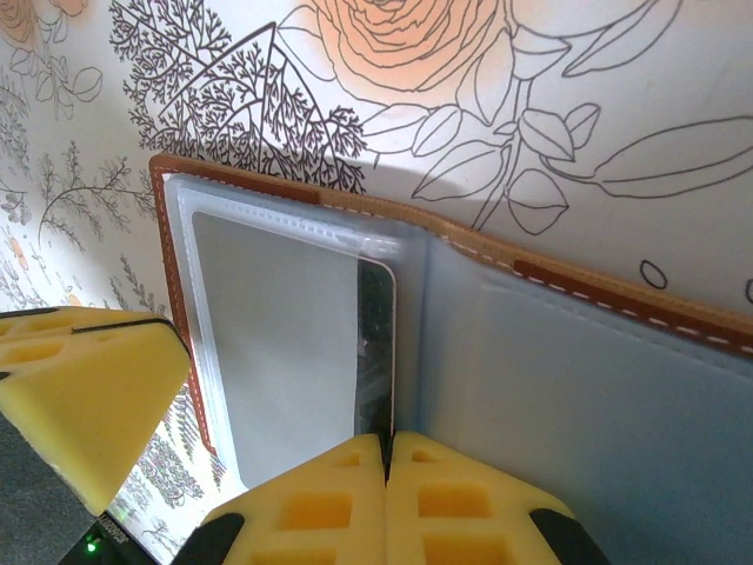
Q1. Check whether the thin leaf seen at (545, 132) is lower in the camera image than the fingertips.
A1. No.

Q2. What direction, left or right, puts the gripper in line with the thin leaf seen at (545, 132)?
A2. Right, that's it.

